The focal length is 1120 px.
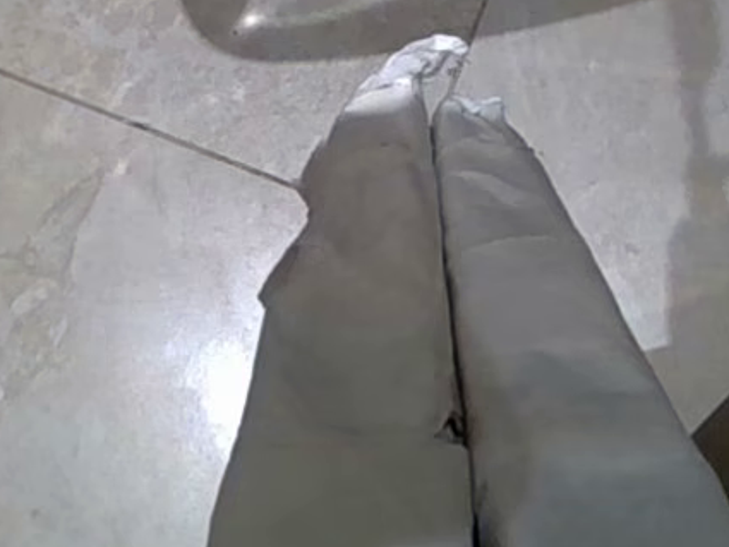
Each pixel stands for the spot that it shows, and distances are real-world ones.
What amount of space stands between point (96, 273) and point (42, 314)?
1.65 inches

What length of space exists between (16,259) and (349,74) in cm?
24.0

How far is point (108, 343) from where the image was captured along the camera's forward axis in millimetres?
693

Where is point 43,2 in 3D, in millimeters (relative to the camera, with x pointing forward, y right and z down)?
(710, -210, -176)

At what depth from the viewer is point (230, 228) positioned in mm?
702

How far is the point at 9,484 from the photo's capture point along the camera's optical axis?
0.68 metres

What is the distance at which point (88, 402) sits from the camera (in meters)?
0.69

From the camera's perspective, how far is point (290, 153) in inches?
27.91

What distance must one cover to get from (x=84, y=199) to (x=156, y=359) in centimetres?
11.0

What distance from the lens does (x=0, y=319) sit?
0.69 metres

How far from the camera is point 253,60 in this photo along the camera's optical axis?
713 mm

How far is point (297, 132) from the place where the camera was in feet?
2.33

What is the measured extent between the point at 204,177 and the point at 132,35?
0.346ft

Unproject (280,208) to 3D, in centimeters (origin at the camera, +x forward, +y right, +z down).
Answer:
(70.5, -5.5, -4.2)

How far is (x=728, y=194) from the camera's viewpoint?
2.353 ft

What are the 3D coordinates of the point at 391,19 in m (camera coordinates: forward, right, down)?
(0.719, 0.016, -0.165)
